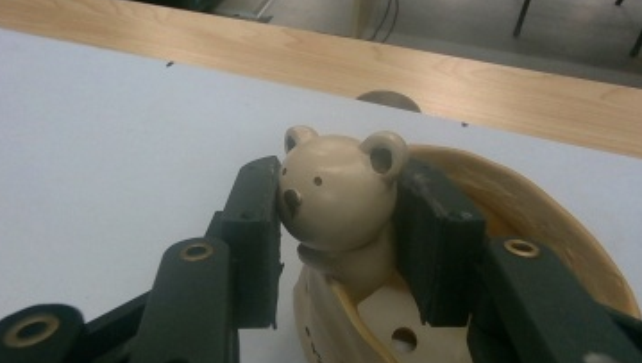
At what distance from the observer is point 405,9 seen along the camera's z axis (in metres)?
1.717

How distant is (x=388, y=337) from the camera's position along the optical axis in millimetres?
135

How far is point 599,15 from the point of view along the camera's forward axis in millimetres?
1727

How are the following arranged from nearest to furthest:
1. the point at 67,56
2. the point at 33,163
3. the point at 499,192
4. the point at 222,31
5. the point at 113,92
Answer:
the point at 499,192, the point at 33,163, the point at 113,92, the point at 67,56, the point at 222,31

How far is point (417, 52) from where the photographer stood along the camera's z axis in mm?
320

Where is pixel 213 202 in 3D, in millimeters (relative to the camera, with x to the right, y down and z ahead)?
(-55, 11, 196)

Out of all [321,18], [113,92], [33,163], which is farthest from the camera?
[321,18]

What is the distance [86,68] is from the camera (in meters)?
0.266

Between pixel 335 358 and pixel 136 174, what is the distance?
0.161 m

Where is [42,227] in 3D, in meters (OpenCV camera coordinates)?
(-0.137, 0.023, 0.184)

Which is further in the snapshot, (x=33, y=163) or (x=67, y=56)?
(x=67, y=56)

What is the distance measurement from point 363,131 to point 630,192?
0.467ft

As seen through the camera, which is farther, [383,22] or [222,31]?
[383,22]

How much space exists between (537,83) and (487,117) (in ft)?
0.203

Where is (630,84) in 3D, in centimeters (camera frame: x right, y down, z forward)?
(109.0, -34.0, 141.1)

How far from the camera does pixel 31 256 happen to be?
0.174 metres

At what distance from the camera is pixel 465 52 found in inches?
59.55

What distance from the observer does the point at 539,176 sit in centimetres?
21.2

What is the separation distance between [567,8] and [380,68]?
75.20 inches

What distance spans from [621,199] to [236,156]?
20.3 cm

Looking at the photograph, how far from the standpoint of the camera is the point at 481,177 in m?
0.107

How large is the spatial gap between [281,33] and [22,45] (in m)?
0.198

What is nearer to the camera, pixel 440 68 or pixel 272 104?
pixel 272 104
